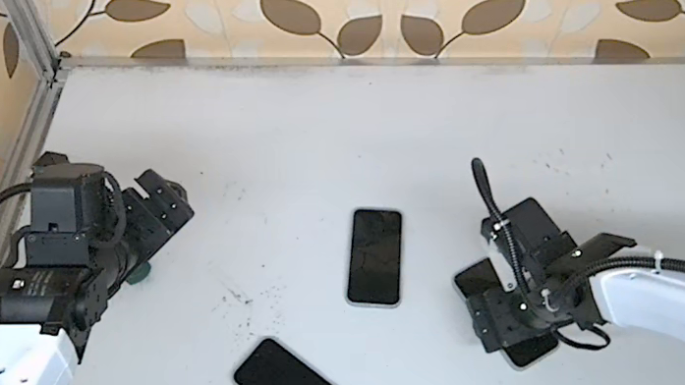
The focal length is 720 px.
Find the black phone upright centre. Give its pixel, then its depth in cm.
(374, 253), 98.7 cm
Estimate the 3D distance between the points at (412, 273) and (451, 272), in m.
0.053
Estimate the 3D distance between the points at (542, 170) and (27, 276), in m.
0.763
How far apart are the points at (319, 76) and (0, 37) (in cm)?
51.2
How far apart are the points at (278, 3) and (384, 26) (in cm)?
18.2
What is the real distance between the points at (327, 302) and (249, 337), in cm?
11.0
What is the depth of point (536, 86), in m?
1.207
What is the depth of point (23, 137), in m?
1.196
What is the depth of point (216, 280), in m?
0.977
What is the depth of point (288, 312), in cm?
94.7
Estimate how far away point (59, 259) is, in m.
0.595
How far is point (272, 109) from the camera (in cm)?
120.8
